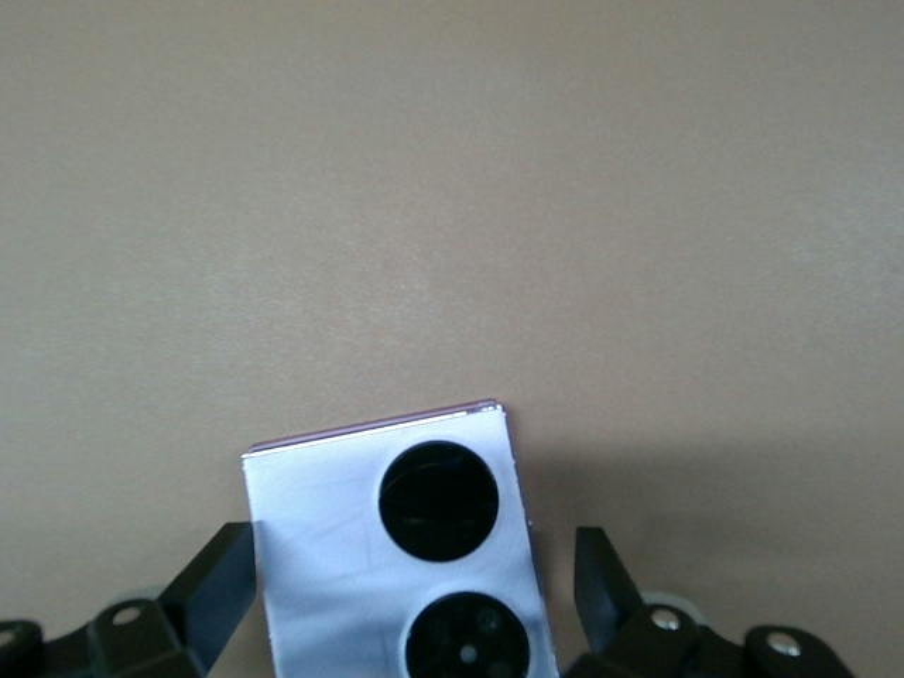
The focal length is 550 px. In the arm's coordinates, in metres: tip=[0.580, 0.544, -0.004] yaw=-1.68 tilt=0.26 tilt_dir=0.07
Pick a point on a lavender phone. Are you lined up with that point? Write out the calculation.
Lavender phone: at (403, 530)
Where the gripper would land: (419, 540)
Offset right in the picture: about -0.002 m
Offset up in the picture: about 0.008 m
Picture right, in the arm's axes = (cos(yaw), sin(yaw)) = (cos(-1.68), sin(-1.68)) = (-0.109, -0.994)
Picture up, in the arm's axes = (-sin(yaw), cos(yaw)) = (0.994, -0.109)
Move = offset right * picture right + offset up * picture up = -0.002 * (-0.109, -0.994) + 0.008 * (0.994, -0.109) = (0.008, 0.001) m
New position = tip + move = (0.580, 0.544) + (0.008, 0.001) = (0.588, 0.545) m
Length of the move = sqrt(0.008^2 + 0.001^2) = 0.008 m
Lined up (within 0.02 m)? 0.008 < 0.02, so yes
